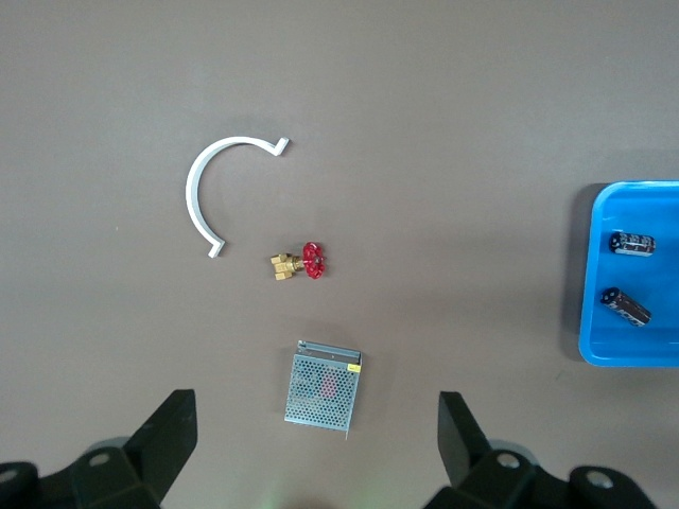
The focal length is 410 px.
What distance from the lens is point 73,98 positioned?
1.898 feet

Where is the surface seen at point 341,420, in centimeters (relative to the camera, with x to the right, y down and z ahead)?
(-0.3, 24.4, 61.9)

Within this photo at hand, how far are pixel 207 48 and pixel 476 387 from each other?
2.073 feet

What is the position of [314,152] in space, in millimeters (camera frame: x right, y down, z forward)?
(-40, -151, 580)

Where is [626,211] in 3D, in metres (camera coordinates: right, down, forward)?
(0.401, -0.067, 0.576)

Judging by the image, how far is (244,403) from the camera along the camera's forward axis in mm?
656

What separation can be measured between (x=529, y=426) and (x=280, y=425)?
396 millimetres

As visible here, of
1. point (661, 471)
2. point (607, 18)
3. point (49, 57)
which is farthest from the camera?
point (661, 471)

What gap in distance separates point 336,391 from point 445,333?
0.184m

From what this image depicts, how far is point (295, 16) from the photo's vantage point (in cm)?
54.8

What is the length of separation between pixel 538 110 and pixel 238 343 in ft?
1.802

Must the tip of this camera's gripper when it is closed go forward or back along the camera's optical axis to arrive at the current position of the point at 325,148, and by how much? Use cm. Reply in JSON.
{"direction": "forward", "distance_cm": 41.4}

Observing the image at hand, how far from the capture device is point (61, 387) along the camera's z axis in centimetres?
66.3

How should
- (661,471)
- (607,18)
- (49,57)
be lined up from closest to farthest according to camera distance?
(607,18) → (49,57) → (661,471)

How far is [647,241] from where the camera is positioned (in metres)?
0.562

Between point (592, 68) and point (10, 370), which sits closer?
point (592, 68)

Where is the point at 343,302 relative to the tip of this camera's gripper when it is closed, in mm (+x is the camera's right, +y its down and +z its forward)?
(11, 3, 455)

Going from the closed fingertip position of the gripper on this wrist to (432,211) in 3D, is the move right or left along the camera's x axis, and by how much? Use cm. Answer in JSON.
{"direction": "right", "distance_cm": 13.8}

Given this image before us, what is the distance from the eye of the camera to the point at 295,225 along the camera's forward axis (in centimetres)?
60.0

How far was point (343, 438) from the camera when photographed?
2.167ft

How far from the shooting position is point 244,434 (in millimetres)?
666

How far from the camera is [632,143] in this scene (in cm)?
56.0

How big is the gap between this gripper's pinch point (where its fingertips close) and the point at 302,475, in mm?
593

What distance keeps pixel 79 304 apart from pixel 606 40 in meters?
0.846

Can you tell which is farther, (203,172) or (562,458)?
(562,458)

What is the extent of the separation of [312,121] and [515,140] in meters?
0.282
